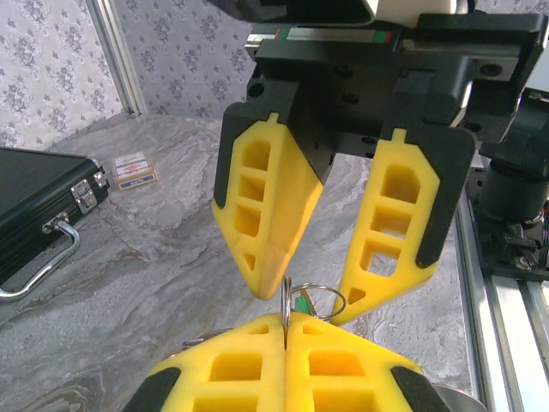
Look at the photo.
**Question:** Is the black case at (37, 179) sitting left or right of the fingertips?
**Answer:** left

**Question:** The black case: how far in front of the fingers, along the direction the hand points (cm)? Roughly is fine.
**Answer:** 32 cm

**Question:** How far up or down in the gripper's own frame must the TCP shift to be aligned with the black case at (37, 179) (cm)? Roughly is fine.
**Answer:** down 8 cm

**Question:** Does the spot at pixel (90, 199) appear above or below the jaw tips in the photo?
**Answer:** above

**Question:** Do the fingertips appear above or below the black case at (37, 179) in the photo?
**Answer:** below

